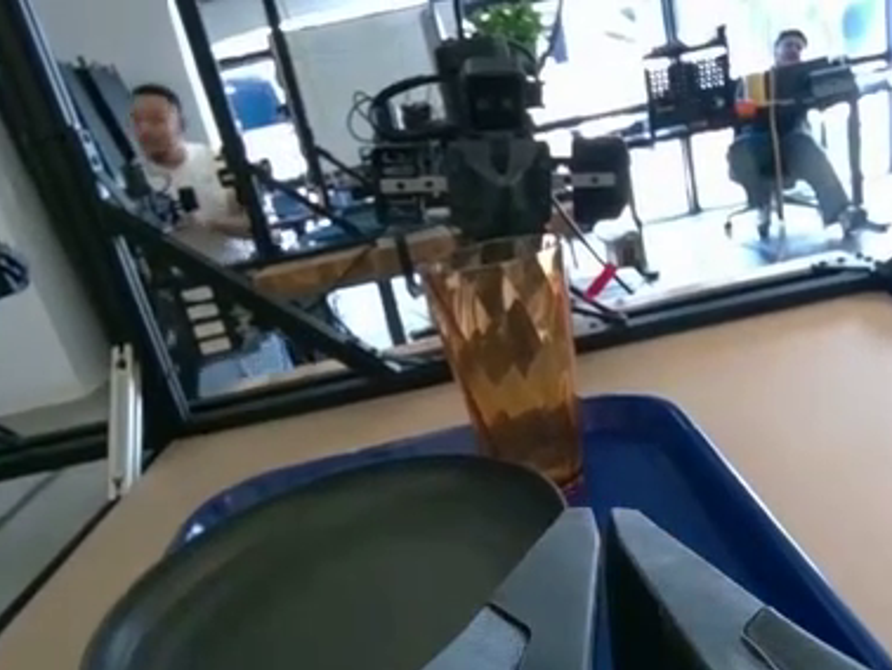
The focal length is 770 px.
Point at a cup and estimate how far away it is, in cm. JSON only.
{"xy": [494, 291], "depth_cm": 44.3}
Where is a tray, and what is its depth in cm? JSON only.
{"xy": [657, 470], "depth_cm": 51.2}
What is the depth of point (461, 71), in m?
0.557
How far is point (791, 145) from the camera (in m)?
4.706
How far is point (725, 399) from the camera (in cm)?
60.2
